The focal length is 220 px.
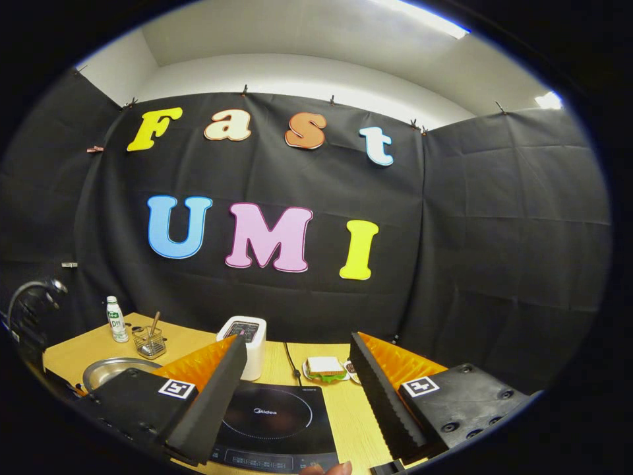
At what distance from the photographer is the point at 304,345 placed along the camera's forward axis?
2.457 feet

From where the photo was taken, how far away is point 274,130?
3.181ft

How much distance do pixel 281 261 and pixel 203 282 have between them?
375mm

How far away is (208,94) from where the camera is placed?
0.855 meters

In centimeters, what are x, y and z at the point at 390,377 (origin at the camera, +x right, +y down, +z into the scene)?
(3.9, 7.7, 7.9)

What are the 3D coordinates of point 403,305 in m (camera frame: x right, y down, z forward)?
(0.478, 0.405, 1.025)

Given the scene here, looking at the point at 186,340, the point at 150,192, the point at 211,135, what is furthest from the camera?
the point at 211,135

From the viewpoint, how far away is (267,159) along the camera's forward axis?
37.22 inches

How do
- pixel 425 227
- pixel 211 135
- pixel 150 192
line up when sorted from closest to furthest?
1. pixel 150 192
2. pixel 211 135
3. pixel 425 227

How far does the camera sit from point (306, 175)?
0.976 m

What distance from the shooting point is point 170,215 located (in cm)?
79.1

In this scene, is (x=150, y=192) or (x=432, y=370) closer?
(x=432, y=370)

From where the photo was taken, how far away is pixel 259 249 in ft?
2.967

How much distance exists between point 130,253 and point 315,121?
4.031 ft

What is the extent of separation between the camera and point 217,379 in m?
0.073

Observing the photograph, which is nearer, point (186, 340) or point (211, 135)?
point (186, 340)

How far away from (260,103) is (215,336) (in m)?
1.365

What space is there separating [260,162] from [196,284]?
2.335 ft

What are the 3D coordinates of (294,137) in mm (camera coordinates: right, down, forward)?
(-103, -588, 987)

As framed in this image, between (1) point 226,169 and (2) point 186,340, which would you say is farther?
(1) point 226,169

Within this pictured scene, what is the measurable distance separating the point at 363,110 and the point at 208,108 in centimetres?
92.8

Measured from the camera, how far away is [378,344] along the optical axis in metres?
0.118

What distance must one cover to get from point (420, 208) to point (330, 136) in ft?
2.155
